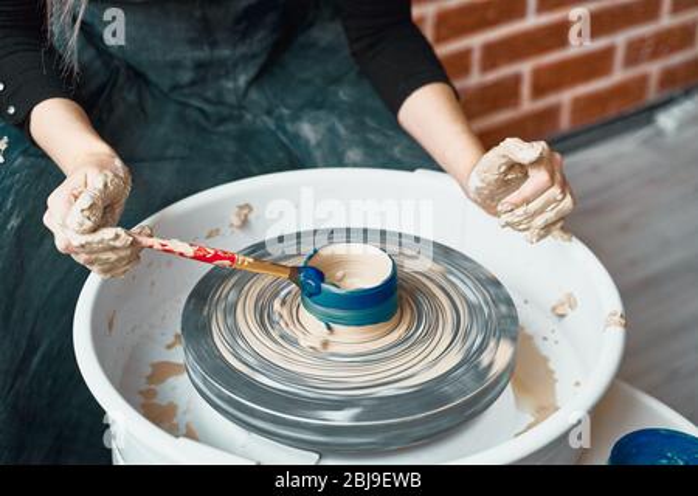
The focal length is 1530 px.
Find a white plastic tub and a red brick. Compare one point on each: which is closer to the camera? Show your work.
White plastic tub: at (331, 202), depth ≈ 159.3 cm
Red brick: at (525, 44), depth ≈ 238.9 cm
Comparison: 159.3 < 238.9
Answer: white plastic tub
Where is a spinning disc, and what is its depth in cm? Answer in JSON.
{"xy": [352, 363], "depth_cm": 136.8}
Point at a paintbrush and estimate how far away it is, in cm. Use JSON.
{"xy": [236, 261], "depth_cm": 139.9}
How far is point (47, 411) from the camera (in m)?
1.582
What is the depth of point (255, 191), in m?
1.569
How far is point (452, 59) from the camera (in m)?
2.308
